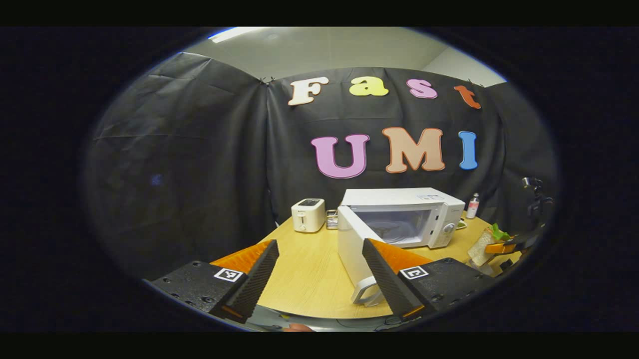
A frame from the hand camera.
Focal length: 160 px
Need the closer of the white toaster near (308, 216) and the white microwave near (439, 212) to the camera. Reply in plain English.
The white microwave sits closer.
For this image, is the camera closer to point (285, 152) or not, when compared with point (193, 173)? Return a boolean.
False
Of the two, point (343, 128) and point (439, 269), which one is farther back? Reply in plain English.
Point (343, 128) is the farther one.
Kindly provide the distance between the white toaster near (308, 216) and the white microwave near (439, 212). Reply in plain English.
Approximately 0.52 m.
Tell me the distance from the viewpoint to point (388, 87). Reply in plain English.
0.70 m.
Is distance camera to point (268, 189) smaller than 0.4 m? Return a boolean.
False
How far apart, point to point, are point (388, 87) and point (343, 128)? Reply in plain English.
They're about 0.42 m apart.
please estimate depth for point (448, 243)
Reply in plain English.
I'd estimate 0.38 m.
